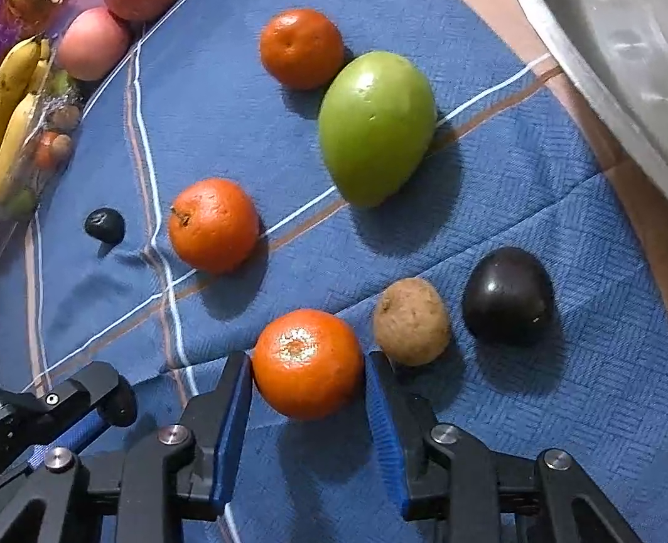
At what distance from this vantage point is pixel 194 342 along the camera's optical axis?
17.3 cm

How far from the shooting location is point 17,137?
24.6 centimetres

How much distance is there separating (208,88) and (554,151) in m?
0.180

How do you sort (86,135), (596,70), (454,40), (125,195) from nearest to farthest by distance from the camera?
(596,70)
(454,40)
(125,195)
(86,135)

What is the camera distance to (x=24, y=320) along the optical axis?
0.308m

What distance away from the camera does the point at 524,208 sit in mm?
113

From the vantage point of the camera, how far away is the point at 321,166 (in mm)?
151

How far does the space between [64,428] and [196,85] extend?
0.197 metres

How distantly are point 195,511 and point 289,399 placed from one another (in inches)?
2.00

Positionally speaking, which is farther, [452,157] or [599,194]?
[452,157]

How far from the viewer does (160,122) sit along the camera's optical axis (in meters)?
0.212

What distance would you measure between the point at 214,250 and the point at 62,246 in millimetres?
219

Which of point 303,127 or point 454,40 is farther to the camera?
point 303,127

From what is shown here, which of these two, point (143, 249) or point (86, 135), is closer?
point (143, 249)

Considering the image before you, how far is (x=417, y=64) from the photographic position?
0.134 metres

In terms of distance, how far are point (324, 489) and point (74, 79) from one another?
388 millimetres

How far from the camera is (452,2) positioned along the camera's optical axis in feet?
0.419

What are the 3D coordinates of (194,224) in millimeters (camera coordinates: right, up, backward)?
(-54, 18, -142)

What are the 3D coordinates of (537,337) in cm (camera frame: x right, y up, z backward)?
(5.8, -1.9, -9.7)

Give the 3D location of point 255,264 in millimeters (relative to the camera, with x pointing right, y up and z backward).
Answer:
(-33, 3, -161)

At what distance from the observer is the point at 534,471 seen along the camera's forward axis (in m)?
0.070

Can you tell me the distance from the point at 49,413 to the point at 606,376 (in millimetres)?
203

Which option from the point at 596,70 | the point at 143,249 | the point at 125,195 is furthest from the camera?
the point at 125,195
